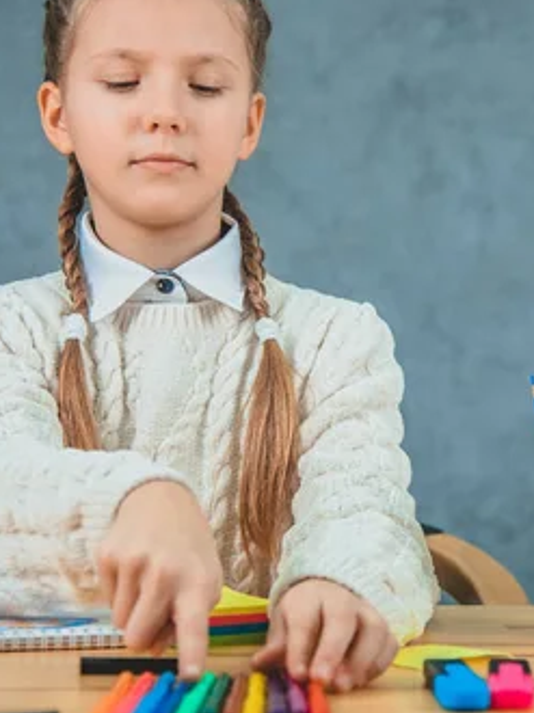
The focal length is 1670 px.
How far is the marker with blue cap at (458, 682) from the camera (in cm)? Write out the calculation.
Edge pixels: (429, 688), (489, 688)
Actual size ≈ 2.8 cm
Size in the image = 489 − 429 = 60 px
Depth = focal length × actual size / size in the image = 1670 × 2.8 / 60 = 77.9 cm
